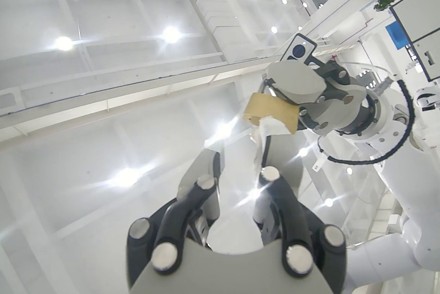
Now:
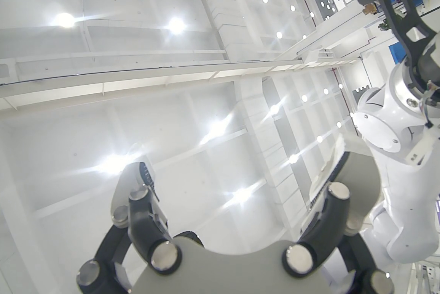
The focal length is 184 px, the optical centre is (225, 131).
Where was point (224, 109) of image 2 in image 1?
[228, 110]
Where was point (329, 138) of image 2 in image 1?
hidden
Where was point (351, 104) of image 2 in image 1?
hidden
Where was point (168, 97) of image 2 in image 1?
[171, 105]
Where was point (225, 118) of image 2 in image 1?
[230, 120]
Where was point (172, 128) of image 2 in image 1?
[179, 136]
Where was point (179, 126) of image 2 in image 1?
[185, 133]
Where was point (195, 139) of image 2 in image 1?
[202, 144]
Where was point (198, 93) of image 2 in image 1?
[200, 98]
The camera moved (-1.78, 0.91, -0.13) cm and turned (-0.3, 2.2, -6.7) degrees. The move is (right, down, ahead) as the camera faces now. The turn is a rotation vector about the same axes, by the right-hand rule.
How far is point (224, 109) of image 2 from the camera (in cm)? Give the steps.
Match in image 1: (228, 110)
Lens distortion: small
Corrected for the turn = (228, 110) rotated by (0.3, -2.2, 6.7) degrees = (223, 109)
Shift in x = 223 − 224 = -1 px, too small to triangulate
Depth by eye ≈ 366.7 cm
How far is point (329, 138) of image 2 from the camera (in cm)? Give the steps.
Match in image 1: hidden, so can't triangulate
Depth by eye ≈ 519.1 cm
